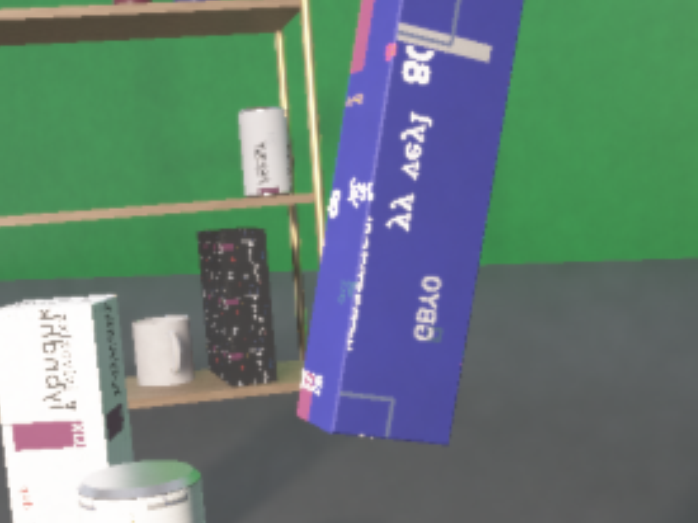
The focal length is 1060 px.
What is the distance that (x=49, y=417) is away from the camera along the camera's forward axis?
0.663m

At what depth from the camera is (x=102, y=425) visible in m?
0.663

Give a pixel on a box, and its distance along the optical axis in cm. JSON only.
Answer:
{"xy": [414, 163], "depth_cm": 36.5}

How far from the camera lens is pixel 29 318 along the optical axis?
0.659 m

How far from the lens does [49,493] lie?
66.6 cm

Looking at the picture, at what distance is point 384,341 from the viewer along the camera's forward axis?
36.4cm
